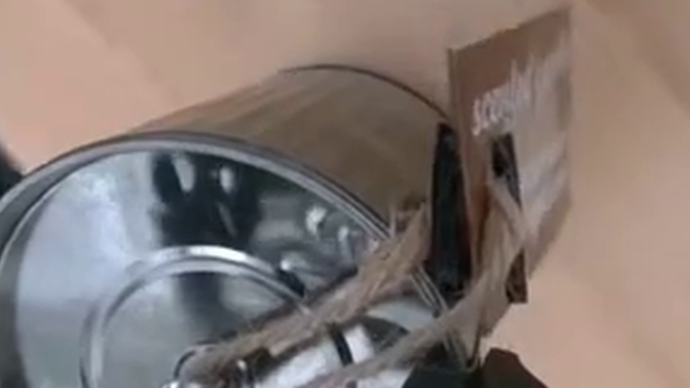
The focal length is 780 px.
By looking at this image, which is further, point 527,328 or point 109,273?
point 527,328

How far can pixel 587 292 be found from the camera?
0.192 metres

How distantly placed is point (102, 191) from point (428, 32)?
95 mm

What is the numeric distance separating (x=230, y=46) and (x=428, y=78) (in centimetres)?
5.2

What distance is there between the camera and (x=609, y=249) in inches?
7.38

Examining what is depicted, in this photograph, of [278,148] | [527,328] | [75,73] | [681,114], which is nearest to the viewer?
[278,148]

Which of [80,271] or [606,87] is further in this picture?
[606,87]

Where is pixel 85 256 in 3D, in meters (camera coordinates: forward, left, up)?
(0.122, 0.040, -0.010)

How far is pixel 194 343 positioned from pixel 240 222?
20mm

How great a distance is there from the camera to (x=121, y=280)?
12.2cm

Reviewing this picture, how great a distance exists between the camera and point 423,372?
96mm

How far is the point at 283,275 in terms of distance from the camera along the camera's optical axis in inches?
4.55

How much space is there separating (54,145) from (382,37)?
103 mm

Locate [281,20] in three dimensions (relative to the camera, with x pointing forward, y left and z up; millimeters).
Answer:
(197, 15, 42)

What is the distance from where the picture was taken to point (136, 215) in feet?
0.393

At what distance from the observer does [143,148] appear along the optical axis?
11.7cm

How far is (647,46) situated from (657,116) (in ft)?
0.052

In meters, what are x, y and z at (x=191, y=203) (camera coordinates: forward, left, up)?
(0.118, 0.023, -0.002)

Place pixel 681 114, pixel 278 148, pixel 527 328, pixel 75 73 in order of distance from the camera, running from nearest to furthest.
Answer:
pixel 278 148 < pixel 681 114 < pixel 527 328 < pixel 75 73

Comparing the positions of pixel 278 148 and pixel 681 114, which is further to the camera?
pixel 681 114

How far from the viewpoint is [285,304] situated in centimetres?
11.6

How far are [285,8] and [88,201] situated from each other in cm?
9.2

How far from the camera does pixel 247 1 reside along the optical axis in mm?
199
